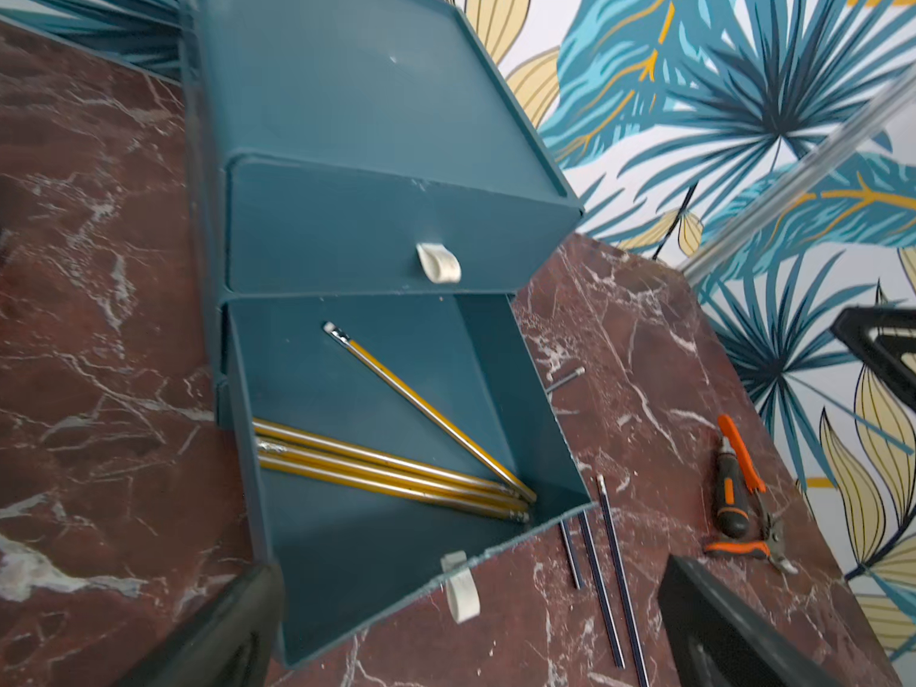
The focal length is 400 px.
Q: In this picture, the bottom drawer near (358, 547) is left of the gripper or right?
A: left
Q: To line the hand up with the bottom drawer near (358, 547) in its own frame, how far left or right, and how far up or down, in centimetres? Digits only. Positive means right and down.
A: [-6.5, 11.3]
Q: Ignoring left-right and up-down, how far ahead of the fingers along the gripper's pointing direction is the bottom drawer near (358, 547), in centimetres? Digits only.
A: 9.6
